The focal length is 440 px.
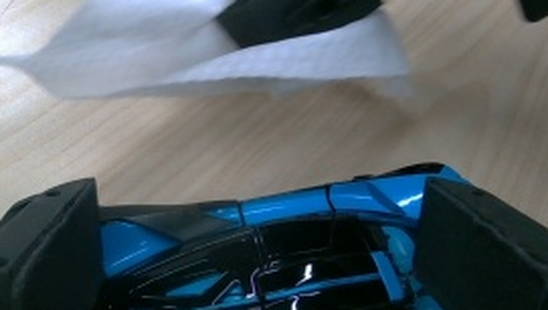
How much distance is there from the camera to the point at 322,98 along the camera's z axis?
0.177 meters

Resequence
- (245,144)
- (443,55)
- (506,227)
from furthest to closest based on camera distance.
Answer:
(443,55) > (245,144) > (506,227)

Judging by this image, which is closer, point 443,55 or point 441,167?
point 441,167

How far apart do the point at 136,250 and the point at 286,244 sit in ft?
0.111

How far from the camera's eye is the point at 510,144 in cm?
18.1

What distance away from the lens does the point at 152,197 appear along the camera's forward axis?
0.137 m

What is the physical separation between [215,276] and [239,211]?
0.022 meters

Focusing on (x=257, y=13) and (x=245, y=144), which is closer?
(x=257, y=13)

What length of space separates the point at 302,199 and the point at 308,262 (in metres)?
0.024

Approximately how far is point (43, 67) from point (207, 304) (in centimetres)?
7.3

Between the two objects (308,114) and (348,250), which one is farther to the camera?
(308,114)

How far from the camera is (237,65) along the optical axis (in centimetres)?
11.8

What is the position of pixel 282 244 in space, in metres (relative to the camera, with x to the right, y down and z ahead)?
(0.002, 0.021, 0.101)

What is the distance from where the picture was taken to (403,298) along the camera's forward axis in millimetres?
94

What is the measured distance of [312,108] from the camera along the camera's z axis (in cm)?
17.3

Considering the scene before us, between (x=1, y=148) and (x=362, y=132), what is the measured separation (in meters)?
0.128

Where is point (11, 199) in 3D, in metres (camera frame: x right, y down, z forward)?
(-0.082, 0.014, 0.127)

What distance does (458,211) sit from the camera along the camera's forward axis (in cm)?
8.1

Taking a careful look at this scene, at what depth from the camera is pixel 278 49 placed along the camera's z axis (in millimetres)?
120

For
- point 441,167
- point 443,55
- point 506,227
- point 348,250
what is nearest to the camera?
point 506,227

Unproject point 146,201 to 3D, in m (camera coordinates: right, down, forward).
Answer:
(-0.041, 0.015, 0.136)

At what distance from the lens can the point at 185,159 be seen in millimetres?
148
